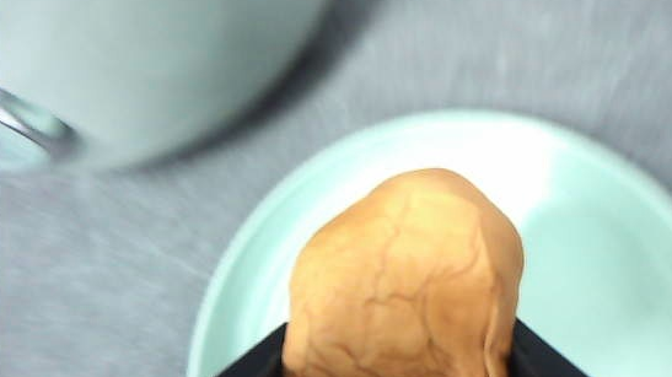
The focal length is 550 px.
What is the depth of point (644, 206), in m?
0.203
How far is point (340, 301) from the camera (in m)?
0.095
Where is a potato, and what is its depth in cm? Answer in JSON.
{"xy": [404, 286], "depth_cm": 9.5}
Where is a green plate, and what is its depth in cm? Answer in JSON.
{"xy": [628, 290], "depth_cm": 21.0}
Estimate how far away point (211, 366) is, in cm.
22.4
